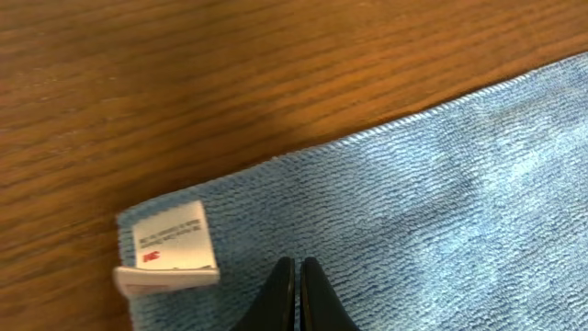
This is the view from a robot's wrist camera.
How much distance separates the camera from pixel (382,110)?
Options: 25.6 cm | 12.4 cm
12.4 cm
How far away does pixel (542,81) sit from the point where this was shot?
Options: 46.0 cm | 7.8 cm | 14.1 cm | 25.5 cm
14.1 cm
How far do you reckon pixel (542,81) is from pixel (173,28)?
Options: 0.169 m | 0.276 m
0.169 m
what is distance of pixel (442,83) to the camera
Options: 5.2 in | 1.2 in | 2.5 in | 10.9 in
5.2 in
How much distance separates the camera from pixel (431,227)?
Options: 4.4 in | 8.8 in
4.4 in
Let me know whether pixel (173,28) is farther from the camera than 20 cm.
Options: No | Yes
No
